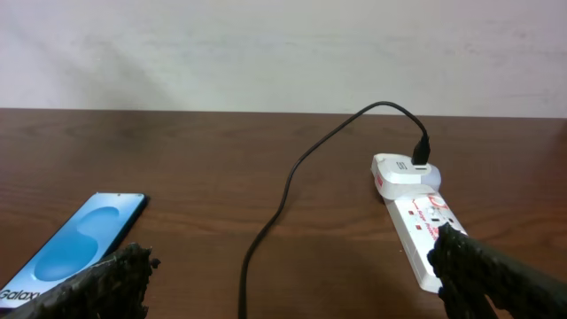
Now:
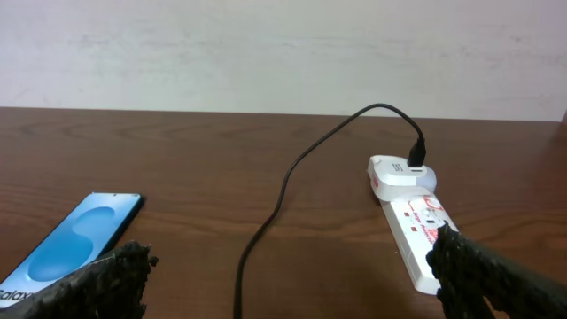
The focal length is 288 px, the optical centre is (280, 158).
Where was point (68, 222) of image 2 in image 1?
[73, 223]
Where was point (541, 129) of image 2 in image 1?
[547, 126]
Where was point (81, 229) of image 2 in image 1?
[86, 229]
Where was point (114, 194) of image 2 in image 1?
[118, 194]
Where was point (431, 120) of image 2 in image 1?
[436, 118]
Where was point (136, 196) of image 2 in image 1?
[140, 196]
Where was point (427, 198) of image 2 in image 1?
[431, 197]
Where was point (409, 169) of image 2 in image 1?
[413, 167]
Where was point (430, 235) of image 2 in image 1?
[434, 233]
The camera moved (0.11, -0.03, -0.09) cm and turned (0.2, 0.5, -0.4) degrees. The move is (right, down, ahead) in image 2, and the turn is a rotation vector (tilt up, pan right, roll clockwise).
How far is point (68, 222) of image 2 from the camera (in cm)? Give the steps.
In image 1: (73, 223)
Lens distortion: small
Without the rotation = (73, 223) rotated by (-0.2, -0.5, 0.4) degrees = (69, 223)
Shift in x = 69 - 68 = 1 px, too small to triangulate
Estimated depth ≈ 32.7 cm
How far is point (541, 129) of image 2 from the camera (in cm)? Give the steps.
In image 1: (547, 126)
Lens distortion: small
Without the rotation = (547, 126) rotated by (-0.2, -0.5, 0.4) degrees = (542, 129)
Shift in x = 542 - 541 = 1 px, too small to triangulate
Estimated depth ≈ 57.3 cm
